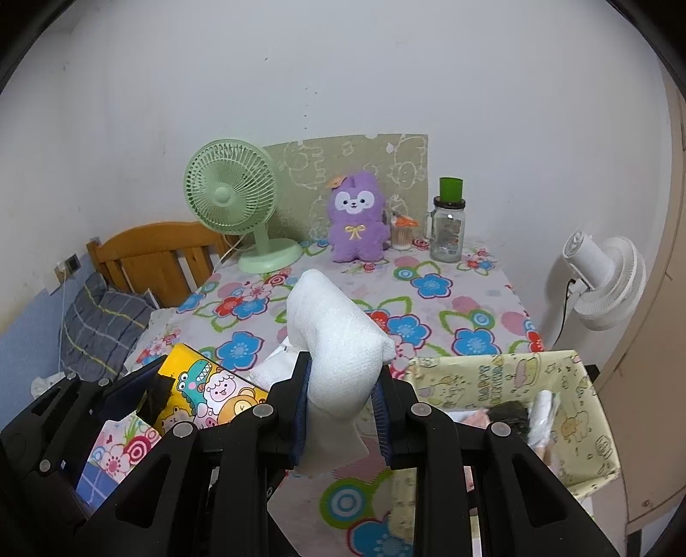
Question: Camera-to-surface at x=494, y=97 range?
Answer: 430mm

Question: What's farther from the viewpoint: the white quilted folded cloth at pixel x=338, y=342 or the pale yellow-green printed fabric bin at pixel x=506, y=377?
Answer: the pale yellow-green printed fabric bin

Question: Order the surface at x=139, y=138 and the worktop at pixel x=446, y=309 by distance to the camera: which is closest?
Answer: the worktop at pixel x=446, y=309

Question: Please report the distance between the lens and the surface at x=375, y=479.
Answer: 219mm

